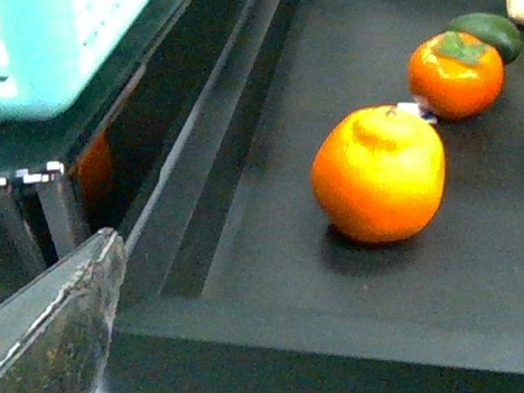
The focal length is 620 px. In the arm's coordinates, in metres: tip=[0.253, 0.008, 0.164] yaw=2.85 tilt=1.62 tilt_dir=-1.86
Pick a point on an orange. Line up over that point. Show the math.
Orange: at (378, 173)
Spot straight below the gripper: below the picture
Gap right in the picture ≈ 0.040 m
Gap up in the picture ≈ 0.284 m
Picture right, in the arm's axes = (cos(yaw), sin(yaw)) = (cos(2.85), sin(2.85)) = (-0.958, 0.287)
Picture up, in the arm's axes = (-sin(yaw), cos(yaw)) = (-0.287, -0.958)
Move = gap right · picture right + gap up · picture up = 0.040 · (-0.958, 0.287) + 0.284 · (-0.287, -0.958) = (-0.120, -0.261) m
Goal = tip + move = (0.253, 0.008) + (-0.120, -0.261) = (0.133, -0.253) m
Distance to move = √((-0.120)² + (-0.261)²) = 0.287 m
Already lined up (within 0.02 m)? 0.287 ≥ 0.02, so no
